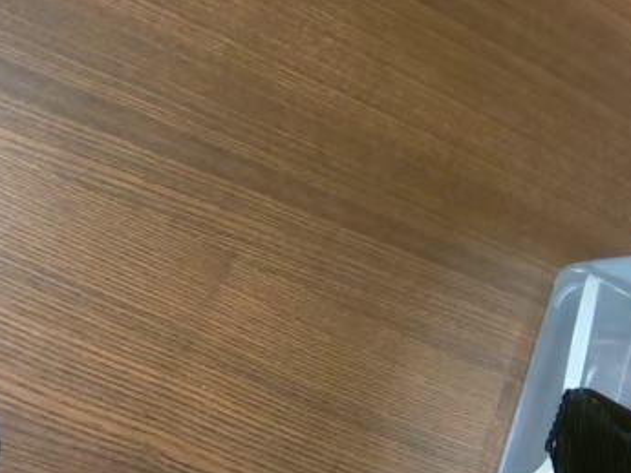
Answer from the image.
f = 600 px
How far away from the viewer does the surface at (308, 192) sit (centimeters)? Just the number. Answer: 29.9
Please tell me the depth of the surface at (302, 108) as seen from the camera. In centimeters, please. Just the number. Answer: 30.3
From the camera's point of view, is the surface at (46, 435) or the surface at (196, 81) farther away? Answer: surface at (196, 81)
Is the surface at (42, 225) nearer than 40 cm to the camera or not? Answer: Yes
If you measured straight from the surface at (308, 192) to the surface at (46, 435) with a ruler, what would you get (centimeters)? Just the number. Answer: 16.1
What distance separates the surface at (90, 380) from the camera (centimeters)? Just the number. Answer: 25.5
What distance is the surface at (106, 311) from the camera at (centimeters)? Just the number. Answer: 26.0
